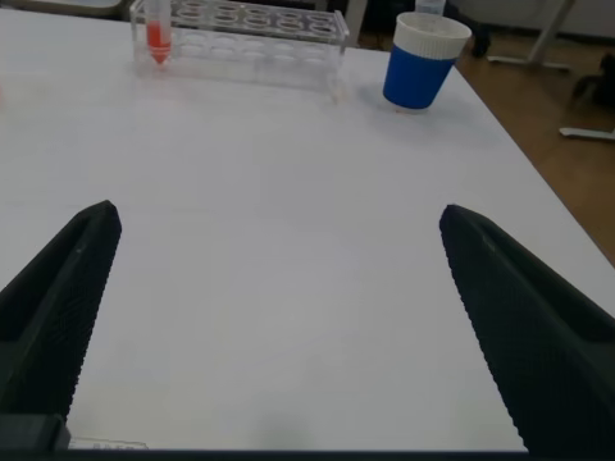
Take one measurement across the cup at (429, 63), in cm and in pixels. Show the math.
Actual size: about 6.3 cm
Endpoints: (391, 56), (450, 68)
Size in pixels = sqrt((450 - 391)^2 + (68 - 56)^2) = 60 px
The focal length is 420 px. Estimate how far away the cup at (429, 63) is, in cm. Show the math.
Distance from the camera = focal length * actual size / size in pixels = 420 * 6.3 / 60 = 44.1 cm
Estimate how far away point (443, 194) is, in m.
0.38
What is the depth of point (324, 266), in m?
0.30
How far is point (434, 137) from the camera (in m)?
0.45
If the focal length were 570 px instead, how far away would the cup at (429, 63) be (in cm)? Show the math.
Distance from the camera = focal length * actual size / size in pixels = 570 * 6.3 / 60 = 59.9 cm
